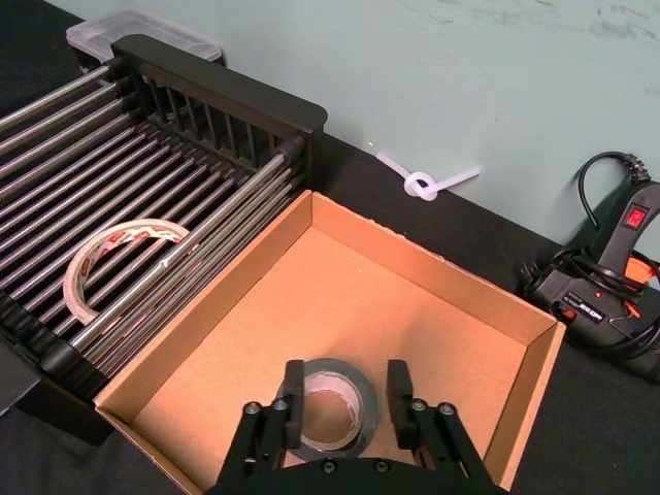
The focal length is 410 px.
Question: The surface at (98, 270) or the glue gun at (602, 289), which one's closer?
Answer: glue gun at (602, 289)

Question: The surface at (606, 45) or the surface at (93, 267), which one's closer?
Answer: surface at (606, 45)

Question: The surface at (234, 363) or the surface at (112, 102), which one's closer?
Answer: surface at (234, 363)

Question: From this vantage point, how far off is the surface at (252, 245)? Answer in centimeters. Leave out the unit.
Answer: 27.9

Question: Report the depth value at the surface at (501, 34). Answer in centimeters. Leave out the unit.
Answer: 25.6

